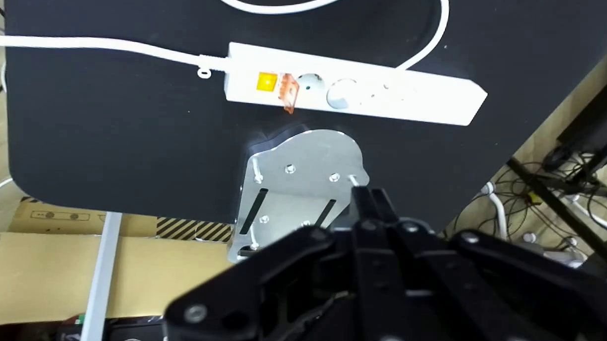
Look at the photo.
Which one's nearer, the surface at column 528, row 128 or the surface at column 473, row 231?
The surface at column 473, row 231
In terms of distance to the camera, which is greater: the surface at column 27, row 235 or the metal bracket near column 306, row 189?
The surface at column 27, row 235
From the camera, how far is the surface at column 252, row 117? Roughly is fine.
18 inches
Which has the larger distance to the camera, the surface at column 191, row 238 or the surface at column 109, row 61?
The surface at column 191, row 238
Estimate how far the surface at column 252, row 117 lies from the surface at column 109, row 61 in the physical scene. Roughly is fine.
6 inches
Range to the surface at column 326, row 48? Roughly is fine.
16 inches
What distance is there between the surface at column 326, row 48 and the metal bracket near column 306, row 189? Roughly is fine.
8 inches
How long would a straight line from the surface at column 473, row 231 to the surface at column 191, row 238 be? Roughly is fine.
56 inches
